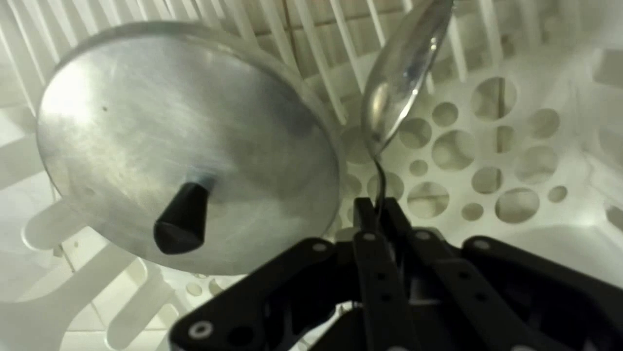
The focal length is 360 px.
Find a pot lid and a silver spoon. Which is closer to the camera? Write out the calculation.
Pot lid: pixel (187, 144), depth ≈ 17.1 cm
Silver spoon: pixel (401, 72), depth ≈ 14.0 cm
Depths: 14.0 < 17.1
Answer: silver spoon
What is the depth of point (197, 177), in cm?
18.3
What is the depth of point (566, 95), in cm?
18.6
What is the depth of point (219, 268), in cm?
21.8
